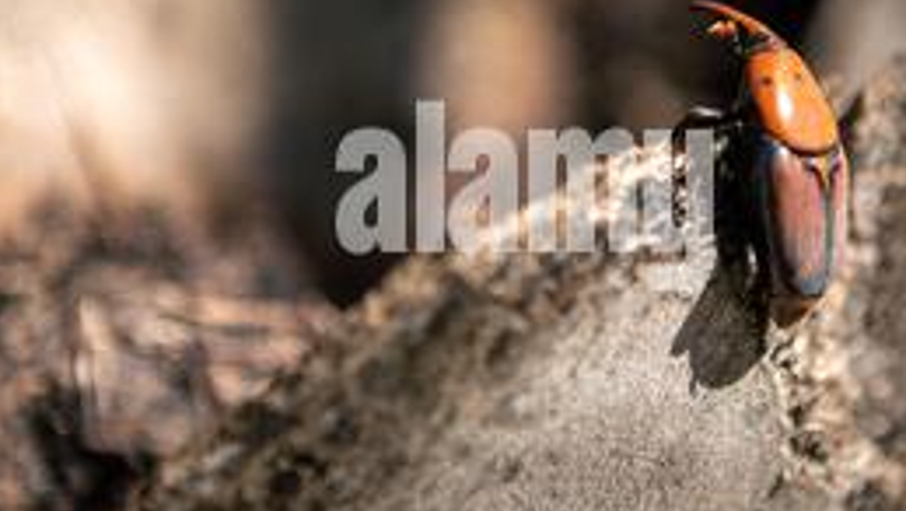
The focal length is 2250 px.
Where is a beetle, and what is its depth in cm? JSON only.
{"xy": [778, 162], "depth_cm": 23.3}
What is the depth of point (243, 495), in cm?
22.5
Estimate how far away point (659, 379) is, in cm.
23.3
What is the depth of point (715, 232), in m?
0.235
